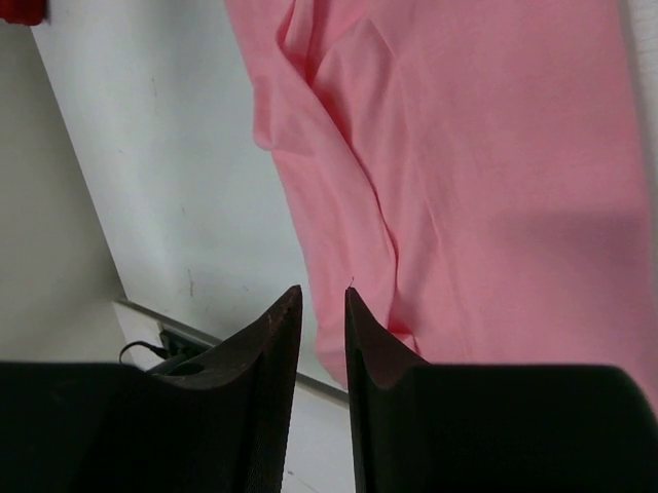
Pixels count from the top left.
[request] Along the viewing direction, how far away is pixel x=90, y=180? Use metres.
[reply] about 0.631 m
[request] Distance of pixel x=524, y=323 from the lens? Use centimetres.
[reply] about 22.5 cm
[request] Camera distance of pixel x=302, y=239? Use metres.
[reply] about 0.330 m
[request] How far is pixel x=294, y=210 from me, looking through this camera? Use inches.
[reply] about 12.8 in
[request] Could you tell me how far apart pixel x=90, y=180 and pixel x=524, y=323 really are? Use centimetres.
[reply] about 65.6 cm
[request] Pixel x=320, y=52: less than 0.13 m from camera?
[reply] no
